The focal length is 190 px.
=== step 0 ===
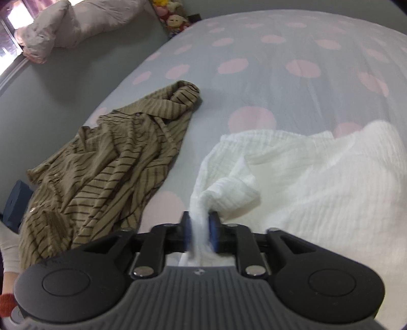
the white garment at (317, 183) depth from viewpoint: 146 millimetres
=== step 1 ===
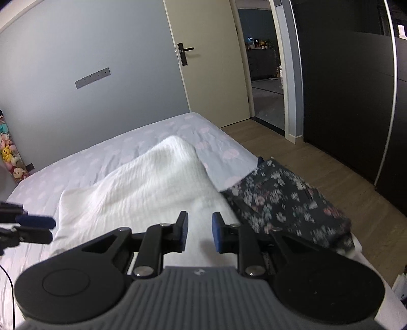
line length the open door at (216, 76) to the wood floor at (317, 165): 1371 millimetres
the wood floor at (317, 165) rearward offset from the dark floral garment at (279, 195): 911 millimetres
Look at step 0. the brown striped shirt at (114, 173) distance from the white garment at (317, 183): 222 millimetres
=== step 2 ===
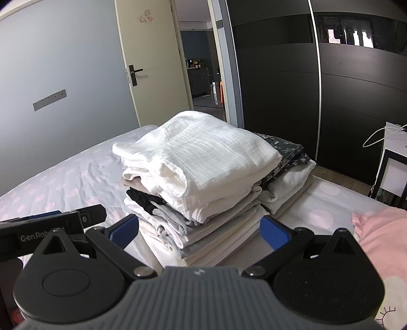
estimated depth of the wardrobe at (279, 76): 1295 millimetres
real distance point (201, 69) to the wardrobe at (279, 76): 4126 millimetres
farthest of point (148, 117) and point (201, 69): point (201, 69)
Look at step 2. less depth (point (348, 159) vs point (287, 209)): point (287, 209)
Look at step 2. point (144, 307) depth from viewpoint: 40 millimetres
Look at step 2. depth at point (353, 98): 887 millimetres
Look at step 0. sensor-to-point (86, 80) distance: 1013 millimetres
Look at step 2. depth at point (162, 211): 322 millimetres
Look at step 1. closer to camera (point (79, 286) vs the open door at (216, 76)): point (79, 286)
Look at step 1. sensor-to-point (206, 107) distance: 2011 millimetres
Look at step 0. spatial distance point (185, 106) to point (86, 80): 1160 millimetres
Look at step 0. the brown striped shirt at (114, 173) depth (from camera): 217 millimetres
